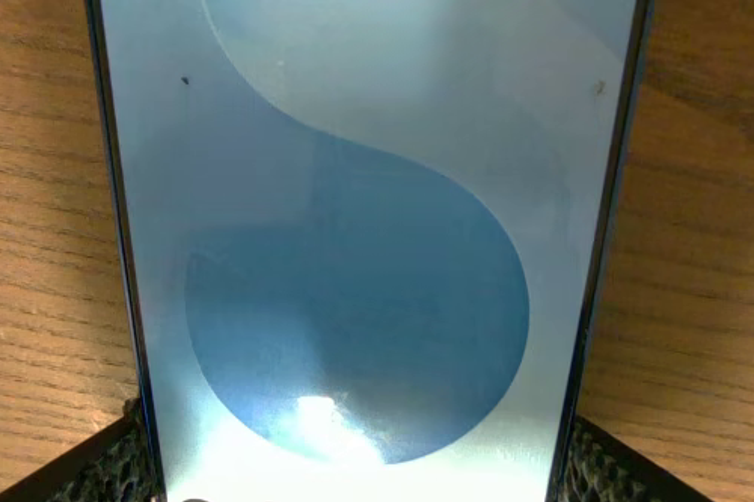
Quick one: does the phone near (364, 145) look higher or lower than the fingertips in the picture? Higher
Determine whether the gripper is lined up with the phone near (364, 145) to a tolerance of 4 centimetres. No
